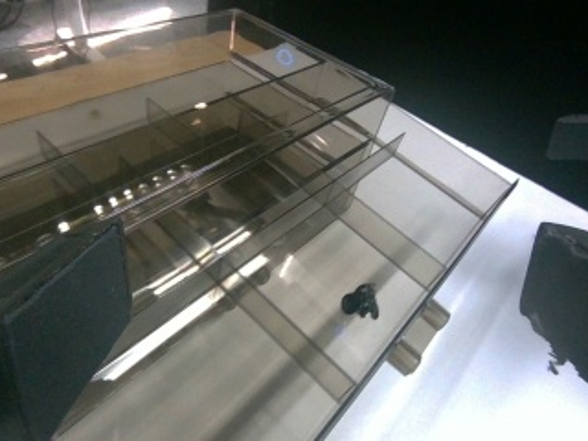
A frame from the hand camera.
Checking: how far is the spot at (320, 274) from my camera right now? Answer in a sentence. The camera is 10.3 inches from the spot at (320, 274).
What is the depth value of the spot at (324, 127)? Tell me briefly. Looks like 8.0 inches.
Need to know how much deeper the spot at (173, 201) is than the spot at (50, 394). Answer in a sentence. The spot at (173, 201) is farther by 3.0 inches.
At what distance from the camera does the spot at (116, 65) appear? Answer in a sentence. It's 9.0 inches away.
What distance is there between the spot at (116, 65) and the spot at (173, 201)? Tell me briefly. ~5.3 inches
Which is closer to the camera if you compare the spot at (50, 390) and the spot at (550, 394)? Tell me briefly. Should be the spot at (50, 390).
Any idea how far the spot at (324, 127) is from the spot at (320, 274)? Tell me briefly. Approximately 4.0 inches.
For the log: distance between the spot at (550, 394) and the spot at (50, 390)? Tell me briefly. Roughly 10.5 inches.
